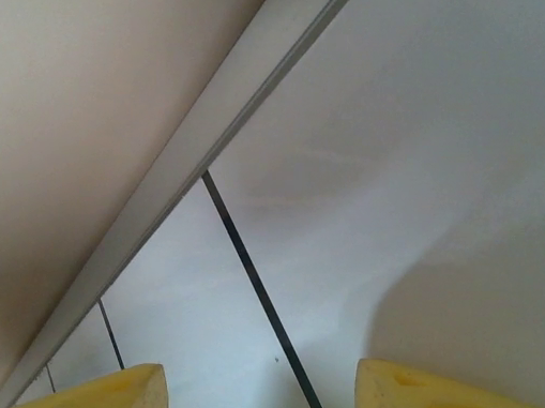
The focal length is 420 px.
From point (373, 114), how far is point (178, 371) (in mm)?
114

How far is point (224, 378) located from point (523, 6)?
121 mm

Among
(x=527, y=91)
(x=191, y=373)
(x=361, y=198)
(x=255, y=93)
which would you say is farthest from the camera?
(x=191, y=373)

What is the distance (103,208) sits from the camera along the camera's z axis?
185 mm

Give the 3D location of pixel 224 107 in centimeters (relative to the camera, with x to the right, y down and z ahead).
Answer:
(-1.4, -2.8, 12.6)

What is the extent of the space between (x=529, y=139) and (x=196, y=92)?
102mm

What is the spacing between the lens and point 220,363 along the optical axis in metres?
0.134

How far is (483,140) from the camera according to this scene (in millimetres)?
79

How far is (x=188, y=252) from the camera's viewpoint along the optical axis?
14.2 cm

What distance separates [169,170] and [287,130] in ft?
0.193

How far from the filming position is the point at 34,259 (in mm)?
203

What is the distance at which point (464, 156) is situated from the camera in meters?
0.081

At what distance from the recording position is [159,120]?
0.151 metres

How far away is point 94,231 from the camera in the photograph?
0.199m

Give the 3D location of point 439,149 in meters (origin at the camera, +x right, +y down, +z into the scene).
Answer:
(0.032, -0.010, 0.084)

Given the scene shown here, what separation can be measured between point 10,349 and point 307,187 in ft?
1.003

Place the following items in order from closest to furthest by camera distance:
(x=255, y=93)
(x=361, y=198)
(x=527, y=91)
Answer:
1. (x=527, y=91)
2. (x=361, y=198)
3. (x=255, y=93)

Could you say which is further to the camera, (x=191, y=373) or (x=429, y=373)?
(x=191, y=373)

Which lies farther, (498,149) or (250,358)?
(250,358)

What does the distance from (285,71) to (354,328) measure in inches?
2.58

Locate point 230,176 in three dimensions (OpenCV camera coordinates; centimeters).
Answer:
(-1.2, -0.8, 12.5)

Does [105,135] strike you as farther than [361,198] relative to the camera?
Yes

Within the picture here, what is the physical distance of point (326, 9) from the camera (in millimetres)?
101
